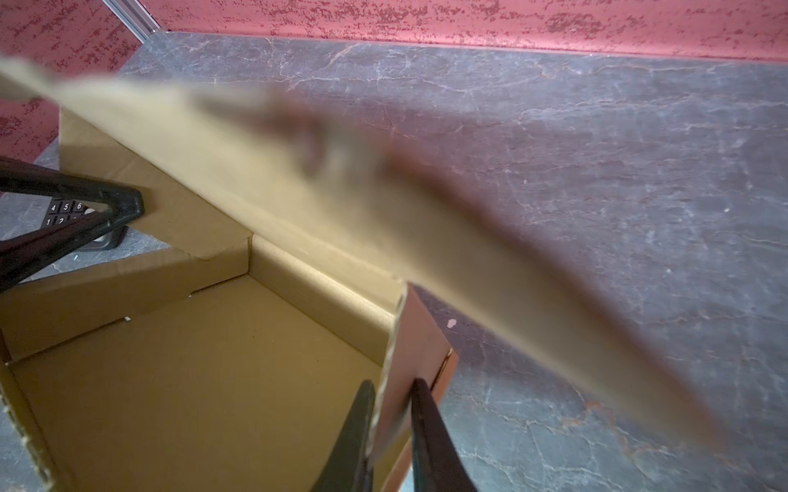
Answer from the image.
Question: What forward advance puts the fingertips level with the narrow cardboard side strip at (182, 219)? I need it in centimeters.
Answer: 11.2 centimetres

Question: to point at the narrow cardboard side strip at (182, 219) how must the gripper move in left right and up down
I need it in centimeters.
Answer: Left: 13.7 centimetres, then up: 1.5 centimetres

